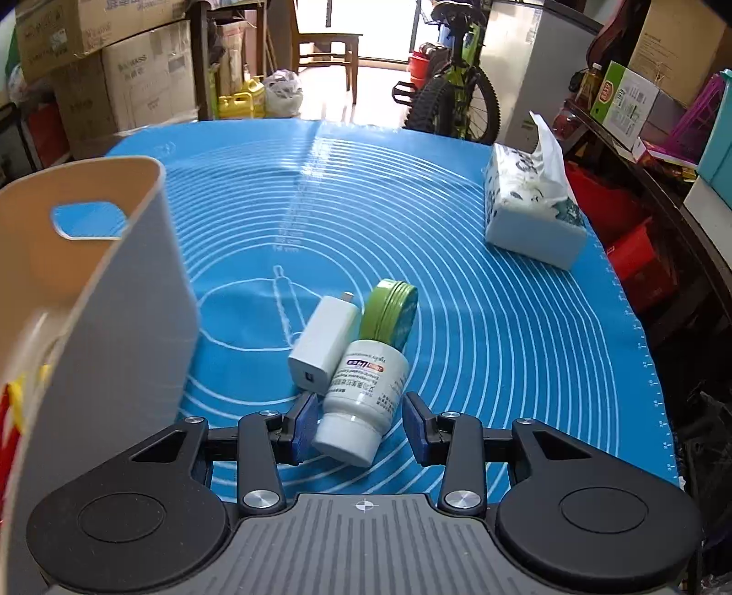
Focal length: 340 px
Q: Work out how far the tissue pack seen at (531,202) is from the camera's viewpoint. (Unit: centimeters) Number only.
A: 25.5
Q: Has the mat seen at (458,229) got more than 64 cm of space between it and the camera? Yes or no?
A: no
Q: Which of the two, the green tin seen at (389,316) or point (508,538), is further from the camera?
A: green tin seen at (389,316)
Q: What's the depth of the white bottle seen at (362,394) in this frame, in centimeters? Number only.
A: 16.3
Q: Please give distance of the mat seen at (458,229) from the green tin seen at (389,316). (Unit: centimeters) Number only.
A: 16.5
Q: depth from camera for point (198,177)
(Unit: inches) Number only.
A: 12.8
